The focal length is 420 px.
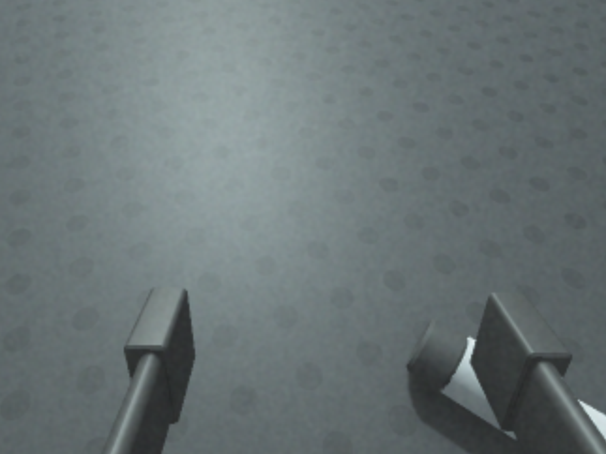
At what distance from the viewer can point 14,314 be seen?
4.82 inches

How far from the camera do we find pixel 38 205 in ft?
0.481

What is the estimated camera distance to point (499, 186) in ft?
0.548

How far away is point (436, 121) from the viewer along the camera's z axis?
0.619ft

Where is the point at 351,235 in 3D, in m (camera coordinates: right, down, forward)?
(0.017, 0.003, 0.148)

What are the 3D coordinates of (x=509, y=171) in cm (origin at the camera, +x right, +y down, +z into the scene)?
(8.2, -2.2, 17.2)

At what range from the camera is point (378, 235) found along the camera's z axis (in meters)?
0.149

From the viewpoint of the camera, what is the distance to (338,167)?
16.7cm

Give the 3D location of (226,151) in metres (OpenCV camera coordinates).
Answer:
(-0.031, -0.031, 0.169)

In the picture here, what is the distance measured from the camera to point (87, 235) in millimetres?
141

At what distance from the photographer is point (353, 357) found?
12.3 cm

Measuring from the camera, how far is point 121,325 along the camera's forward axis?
0.123 metres
